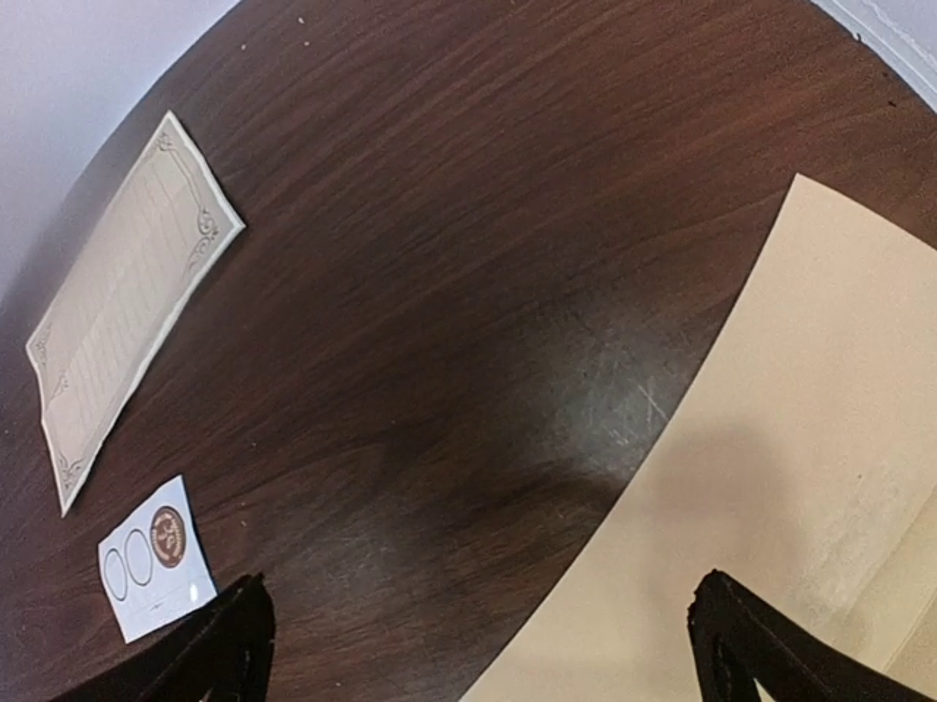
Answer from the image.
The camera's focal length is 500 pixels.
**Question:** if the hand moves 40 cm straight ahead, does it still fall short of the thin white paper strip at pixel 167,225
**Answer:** No

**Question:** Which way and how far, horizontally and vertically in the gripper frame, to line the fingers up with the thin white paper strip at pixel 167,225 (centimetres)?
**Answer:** 20.0 left, 5.0 up

